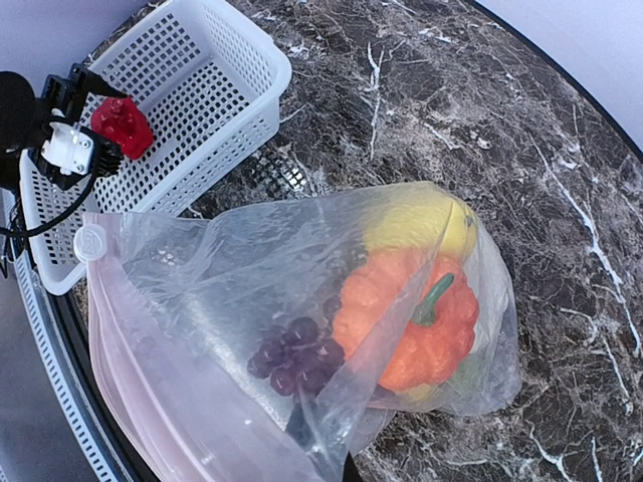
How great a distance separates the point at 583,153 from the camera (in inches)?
11.89

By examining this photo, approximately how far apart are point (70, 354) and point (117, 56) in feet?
1.369

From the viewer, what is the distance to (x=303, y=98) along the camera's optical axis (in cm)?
38.9

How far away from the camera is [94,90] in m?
0.290

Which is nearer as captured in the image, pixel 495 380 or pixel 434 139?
pixel 495 380

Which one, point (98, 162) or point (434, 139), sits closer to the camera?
point (98, 162)

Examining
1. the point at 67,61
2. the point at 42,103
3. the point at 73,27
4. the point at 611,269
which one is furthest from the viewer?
the point at 67,61

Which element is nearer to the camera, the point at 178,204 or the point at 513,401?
the point at 513,401

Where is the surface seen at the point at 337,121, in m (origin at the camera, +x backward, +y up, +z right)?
(-0.373, 0.137, 0.029)

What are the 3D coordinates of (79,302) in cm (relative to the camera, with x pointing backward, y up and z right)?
(-40.4, -8.6, -32.6)

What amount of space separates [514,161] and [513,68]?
13.3 centimetres

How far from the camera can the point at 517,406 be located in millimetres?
271

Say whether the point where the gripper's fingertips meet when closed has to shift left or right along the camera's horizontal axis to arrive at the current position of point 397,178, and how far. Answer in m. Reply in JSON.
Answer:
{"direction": "right", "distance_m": 0.088}

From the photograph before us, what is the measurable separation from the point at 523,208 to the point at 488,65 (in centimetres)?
18.6

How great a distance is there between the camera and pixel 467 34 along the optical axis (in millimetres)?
362

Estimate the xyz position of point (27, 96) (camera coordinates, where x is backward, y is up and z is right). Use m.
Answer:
(-0.201, 0.121, -0.237)

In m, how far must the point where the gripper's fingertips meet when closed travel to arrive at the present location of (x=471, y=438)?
0.278

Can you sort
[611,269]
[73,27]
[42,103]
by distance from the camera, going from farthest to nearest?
[73,27]
[611,269]
[42,103]

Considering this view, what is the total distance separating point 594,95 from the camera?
31.1 centimetres

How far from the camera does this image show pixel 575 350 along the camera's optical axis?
0.878 feet

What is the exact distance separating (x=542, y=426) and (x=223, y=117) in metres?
0.504

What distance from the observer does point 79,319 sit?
1.308 feet

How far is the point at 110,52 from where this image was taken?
1.152 feet

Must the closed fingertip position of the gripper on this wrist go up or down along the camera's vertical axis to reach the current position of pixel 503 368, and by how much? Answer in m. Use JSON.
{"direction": "down", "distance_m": 0.068}

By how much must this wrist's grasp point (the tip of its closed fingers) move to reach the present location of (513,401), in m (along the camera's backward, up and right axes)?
(-0.180, -0.105, 0.198)

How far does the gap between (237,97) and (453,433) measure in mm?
453

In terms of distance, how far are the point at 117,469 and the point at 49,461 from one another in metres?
0.174
